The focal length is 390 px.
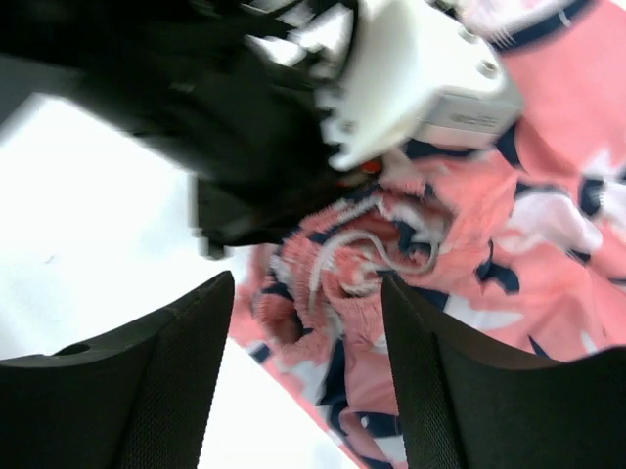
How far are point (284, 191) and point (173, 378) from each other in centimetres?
9.5

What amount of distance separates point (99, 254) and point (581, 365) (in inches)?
12.73

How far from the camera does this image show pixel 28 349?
309 mm

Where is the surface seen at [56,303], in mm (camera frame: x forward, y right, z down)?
(304, -206, 57)

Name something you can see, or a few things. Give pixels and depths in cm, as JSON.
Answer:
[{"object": "pale drawstring", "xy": [378, 246], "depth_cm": 24.9}]

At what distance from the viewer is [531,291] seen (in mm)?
260

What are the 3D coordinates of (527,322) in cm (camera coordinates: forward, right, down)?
(26.0, 14.4, 6.2)

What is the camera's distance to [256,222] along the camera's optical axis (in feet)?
0.585

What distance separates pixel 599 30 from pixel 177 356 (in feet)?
0.939

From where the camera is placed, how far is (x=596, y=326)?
24.9 centimetres

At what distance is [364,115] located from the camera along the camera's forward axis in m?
0.148

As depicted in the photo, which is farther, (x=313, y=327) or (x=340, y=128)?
(x=313, y=327)

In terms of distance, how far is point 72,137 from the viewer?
29.0 cm

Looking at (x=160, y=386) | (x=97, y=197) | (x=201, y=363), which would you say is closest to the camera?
(x=160, y=386)

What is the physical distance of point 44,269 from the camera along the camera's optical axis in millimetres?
302

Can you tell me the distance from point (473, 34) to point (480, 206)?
0.417 ft

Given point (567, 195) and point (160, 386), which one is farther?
point (567, 195)

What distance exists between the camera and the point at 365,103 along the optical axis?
0.486 feet
